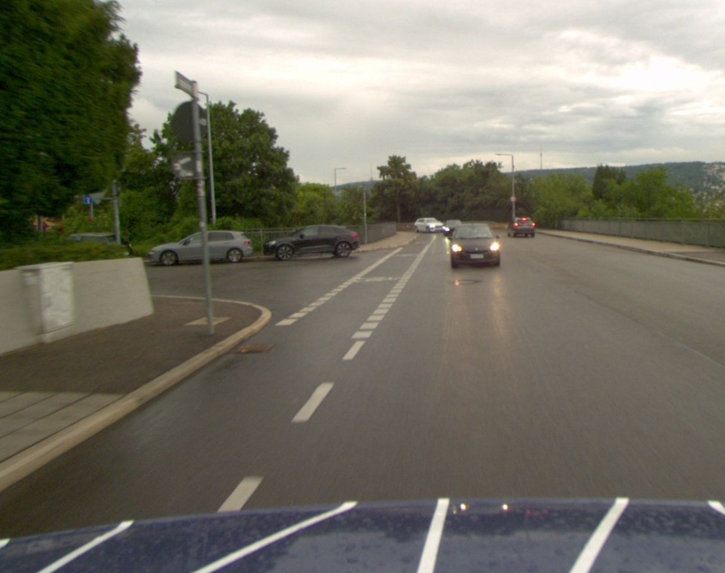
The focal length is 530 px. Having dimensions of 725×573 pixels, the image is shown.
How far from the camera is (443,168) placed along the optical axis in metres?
77.2

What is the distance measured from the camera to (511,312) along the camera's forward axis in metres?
9.58

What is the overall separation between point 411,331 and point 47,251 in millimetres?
6293

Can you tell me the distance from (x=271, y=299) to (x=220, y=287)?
376cm

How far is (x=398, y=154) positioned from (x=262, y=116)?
4433cm

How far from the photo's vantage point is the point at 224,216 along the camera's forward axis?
104ft

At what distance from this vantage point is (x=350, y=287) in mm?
14931

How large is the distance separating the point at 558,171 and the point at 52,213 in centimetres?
7184

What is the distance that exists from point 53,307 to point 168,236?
21891mm

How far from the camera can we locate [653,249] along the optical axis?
820 inches

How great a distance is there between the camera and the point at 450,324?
29.6 feet

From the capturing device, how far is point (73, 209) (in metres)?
9.30

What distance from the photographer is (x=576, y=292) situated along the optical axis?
11.2m

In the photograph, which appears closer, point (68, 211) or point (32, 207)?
point (32, 207)

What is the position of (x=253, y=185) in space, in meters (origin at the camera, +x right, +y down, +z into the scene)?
(-5.74, -5.74, 30.46)

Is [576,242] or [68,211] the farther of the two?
[576,242]

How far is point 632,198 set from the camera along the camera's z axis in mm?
47433

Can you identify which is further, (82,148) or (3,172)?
(82,148)

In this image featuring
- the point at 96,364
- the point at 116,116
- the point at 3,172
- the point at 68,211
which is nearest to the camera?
the point at 96,364

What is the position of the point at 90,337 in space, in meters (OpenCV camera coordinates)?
(-3.82, 0.69, 8.51)

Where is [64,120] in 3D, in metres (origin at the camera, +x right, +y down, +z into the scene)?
(-4.21, -2.45, 8.26)

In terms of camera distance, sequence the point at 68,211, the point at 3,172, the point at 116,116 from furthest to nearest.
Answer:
the point at 116,116 > the point at 68,211 > the point at 3,172

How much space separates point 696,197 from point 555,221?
44.9 ft
